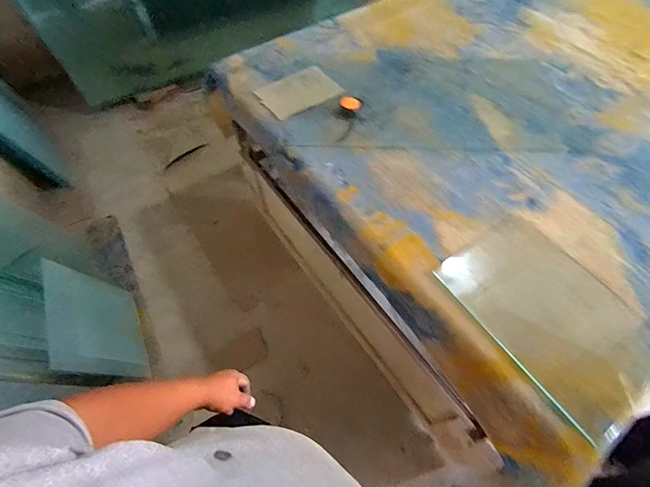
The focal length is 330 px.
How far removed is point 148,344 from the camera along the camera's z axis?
5.759 feet

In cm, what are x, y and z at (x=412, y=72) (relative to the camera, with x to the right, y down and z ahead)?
(32.1, -62.9, 121.1)

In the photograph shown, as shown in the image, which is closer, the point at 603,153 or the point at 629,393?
the point at 629,393

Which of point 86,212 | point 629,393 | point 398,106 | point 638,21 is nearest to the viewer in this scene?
point 629,393

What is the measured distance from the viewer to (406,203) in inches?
35.83

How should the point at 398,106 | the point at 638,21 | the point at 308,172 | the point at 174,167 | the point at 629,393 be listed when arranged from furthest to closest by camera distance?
the point at 174,167, the point at 638,21, the point at 398,106, the point at 308,172, the point at 629,393

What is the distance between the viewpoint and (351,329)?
59.99 inches

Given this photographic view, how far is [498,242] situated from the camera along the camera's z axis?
851 millimetres

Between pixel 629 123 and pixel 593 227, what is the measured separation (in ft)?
1.863

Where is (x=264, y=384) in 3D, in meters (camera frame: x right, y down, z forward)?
(-0.294, 0.682, 1.597)

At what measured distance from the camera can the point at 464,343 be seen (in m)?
0.710

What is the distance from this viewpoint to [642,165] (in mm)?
1026

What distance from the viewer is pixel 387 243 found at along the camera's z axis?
2.744 feet

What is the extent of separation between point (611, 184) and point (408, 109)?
62.7cm

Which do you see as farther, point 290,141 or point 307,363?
point 307,363

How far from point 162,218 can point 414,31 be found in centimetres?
169.7

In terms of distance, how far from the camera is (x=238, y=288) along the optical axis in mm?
1895

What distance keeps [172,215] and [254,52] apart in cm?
117.8

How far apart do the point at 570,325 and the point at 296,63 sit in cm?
121.3

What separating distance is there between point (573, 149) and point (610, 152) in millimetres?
108

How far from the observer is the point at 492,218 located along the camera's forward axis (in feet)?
2.794

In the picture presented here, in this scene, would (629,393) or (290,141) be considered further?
(290,141)

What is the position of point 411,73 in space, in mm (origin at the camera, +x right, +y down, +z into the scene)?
(315, -623, 1207)
